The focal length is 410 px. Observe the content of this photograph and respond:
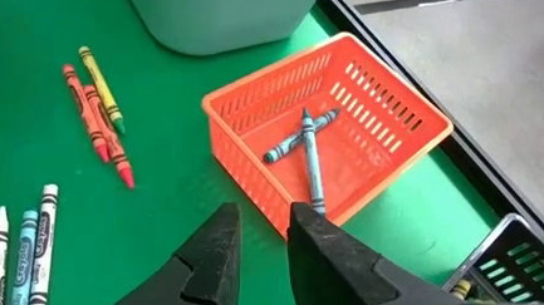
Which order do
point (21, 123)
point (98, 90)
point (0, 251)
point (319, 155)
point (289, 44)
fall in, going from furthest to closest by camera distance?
point (289, 44) > point (319, 155) > point (98, 90) > point (21, 123) > point (0, 251)

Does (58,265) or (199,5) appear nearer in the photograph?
(58,265)

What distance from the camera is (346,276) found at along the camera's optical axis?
0.070m

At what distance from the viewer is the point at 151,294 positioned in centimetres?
6.0

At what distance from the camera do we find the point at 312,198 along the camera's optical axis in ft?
0.972

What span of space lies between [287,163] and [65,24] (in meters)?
0.221

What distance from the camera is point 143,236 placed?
25.2 cm

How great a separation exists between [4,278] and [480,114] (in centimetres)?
194.7

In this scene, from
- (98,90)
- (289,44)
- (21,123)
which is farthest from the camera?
(289,44)

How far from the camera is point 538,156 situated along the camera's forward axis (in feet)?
5.873

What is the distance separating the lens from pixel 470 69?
2.012 meters

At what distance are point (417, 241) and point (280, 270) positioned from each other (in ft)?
0.366

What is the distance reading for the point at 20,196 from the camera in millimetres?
242

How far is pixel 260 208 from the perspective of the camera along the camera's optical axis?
0.923 feet

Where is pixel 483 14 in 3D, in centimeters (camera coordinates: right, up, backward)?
(114.8, 75.7, -234.7)

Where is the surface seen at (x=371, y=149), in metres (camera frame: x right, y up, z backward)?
(0.080, 0.002, -0.345)

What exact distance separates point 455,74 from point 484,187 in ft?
5.844

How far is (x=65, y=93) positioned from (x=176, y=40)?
9.7 centimetres

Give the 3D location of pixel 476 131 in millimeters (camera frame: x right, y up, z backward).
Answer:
(840, 88, -1769)

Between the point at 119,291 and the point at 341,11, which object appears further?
the point at 341,11

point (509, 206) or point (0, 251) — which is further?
point (509, 206)

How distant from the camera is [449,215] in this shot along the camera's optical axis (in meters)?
0.336

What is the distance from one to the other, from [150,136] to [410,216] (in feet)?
0.678
